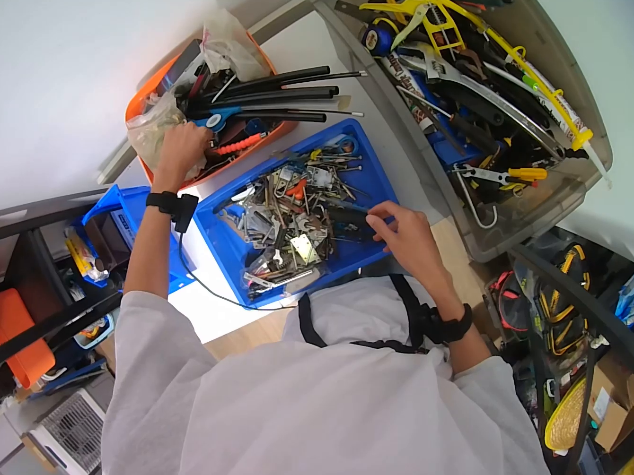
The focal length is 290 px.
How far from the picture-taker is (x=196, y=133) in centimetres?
44.9

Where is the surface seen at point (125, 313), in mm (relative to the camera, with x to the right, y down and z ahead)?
(-264, 107, 331)

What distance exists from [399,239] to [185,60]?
1.758ft

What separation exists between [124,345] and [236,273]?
418mm

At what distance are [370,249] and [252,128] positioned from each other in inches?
14.80

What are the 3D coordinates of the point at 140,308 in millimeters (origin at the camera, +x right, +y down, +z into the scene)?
(-238, 99, 337)

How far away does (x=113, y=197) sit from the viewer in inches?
23.64

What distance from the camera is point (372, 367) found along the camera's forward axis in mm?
340

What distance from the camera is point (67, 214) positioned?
790 millimetres

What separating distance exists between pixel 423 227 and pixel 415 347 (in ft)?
0.64

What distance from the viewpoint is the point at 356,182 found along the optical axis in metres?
0.65

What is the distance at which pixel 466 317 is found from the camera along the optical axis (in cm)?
36.8

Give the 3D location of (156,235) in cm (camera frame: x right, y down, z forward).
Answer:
(-24.0, -0.4, 39.0)

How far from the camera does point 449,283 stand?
1.244 ft

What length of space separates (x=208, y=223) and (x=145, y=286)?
0.34 metres

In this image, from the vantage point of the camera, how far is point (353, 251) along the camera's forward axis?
2.275 feet

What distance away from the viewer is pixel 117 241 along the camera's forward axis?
0.65 metres

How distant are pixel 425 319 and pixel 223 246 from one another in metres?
0.52
